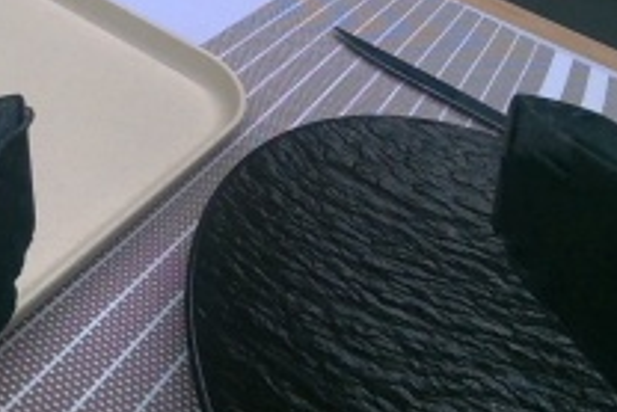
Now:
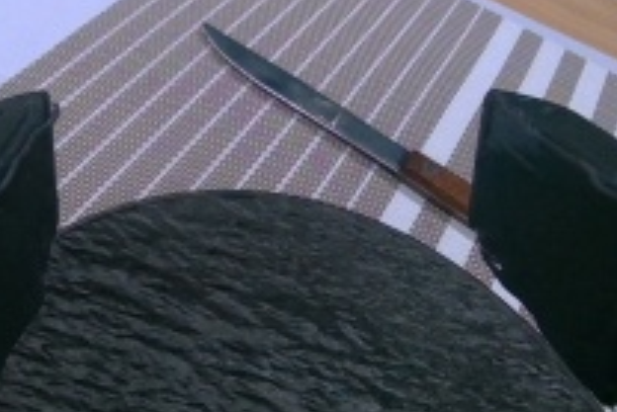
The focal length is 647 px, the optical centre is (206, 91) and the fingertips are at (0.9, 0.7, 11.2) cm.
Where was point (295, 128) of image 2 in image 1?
[425, 101]
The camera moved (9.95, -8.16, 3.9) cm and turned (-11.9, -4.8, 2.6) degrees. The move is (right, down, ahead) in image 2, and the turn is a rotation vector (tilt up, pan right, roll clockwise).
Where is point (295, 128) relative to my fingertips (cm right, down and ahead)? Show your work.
Match in image 1: (425, 101)
Lens distortion: small
With the camera's turn undone = (425, 101) rotated by (11.9, 4.8, -2.6) degrees = (490, -49)
Disparity in x = 490 − 295 = 195 px
Pixels from centre = 490 − 206 = 284 px
Depth = (focal length × move right − pixels from centre × move ahead) / disparity = (647 × 9.95 − 284 × 3.9) / 195 = (6437.65 − 1107.6) / 195 = 5330.05 / 195 = 27.3 cm
Right of the camera = (x − centre x) × depth / focal length = (295 − 206) × 27.3 / 647 = 3.8 cm
Down from the camera = (y − centre y) × depth / focal length = (128 − 91) × 27.3 / 647 = 1.6 cm
Offset = (right, down, depth) − fingertips = (3.8, 1.6, 27.3) − (0.9, 0.7, 11.2) = (2.9, 0.9, 16.1) cm
Is that point where the fingertips would close? no
